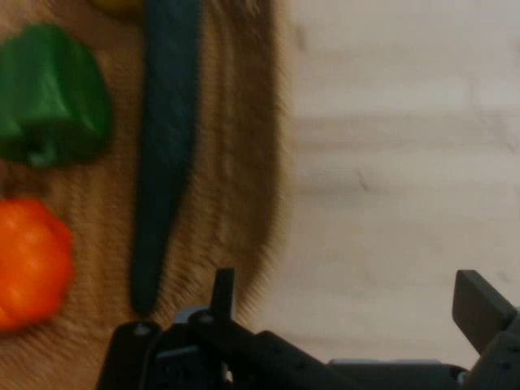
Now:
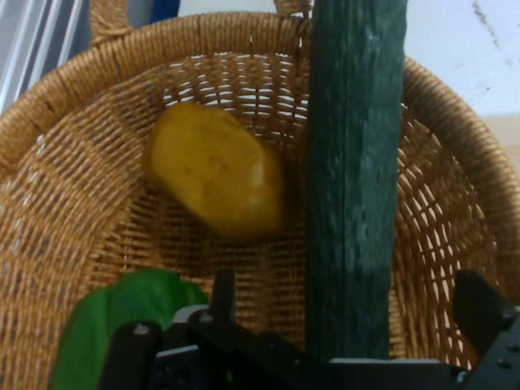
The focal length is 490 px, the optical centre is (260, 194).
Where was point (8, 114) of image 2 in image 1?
out of view
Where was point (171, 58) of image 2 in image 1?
out of view
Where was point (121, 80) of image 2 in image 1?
out of view
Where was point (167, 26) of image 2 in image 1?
out of view
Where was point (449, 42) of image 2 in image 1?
out of view
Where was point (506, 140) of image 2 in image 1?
out of view
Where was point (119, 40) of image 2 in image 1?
out of view
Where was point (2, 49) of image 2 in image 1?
out of view
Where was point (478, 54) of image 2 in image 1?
out of view
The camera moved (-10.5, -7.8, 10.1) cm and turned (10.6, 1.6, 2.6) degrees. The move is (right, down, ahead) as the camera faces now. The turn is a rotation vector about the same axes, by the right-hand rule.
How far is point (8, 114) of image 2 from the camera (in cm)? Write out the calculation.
Same point in image 1: out of view, so can't triangulate
Depth by eye ≈ 23.3 cm
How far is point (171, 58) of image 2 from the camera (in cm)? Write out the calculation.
Same point in image 1: out of view, so can't triangulate
Depth by eye ≈ 25.4 cm
